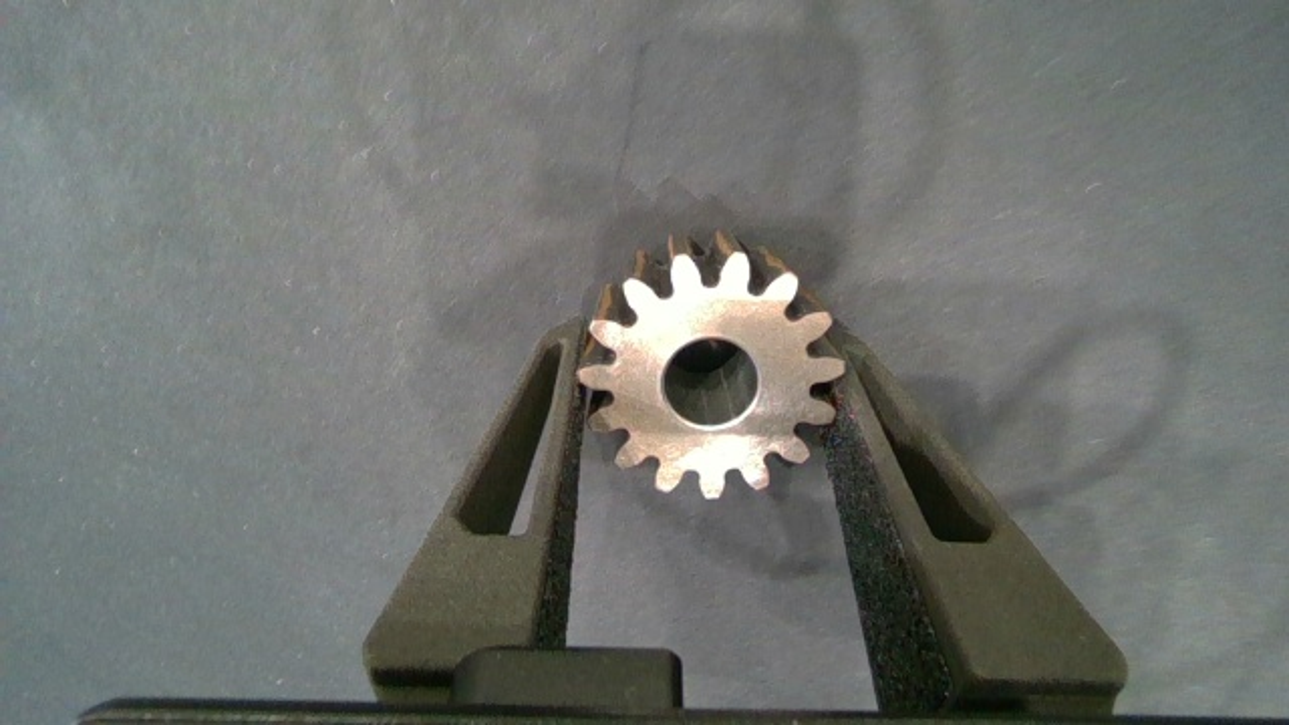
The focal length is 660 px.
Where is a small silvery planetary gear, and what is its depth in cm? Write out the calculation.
Location: (687, 303)
Opposite edges: (601, 306), (804, 422)
Size in pixels = sqrt((804 - 601)^2 + (422 - 306)^2) = 234 px
Actual size ≈ 3.9 cm
Depth = focal length * actual size / size in pixels = 660 * 3.9 / 234 = 11.0 cm
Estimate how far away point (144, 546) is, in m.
0.151
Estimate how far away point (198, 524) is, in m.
0.149
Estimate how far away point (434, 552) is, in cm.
7.4
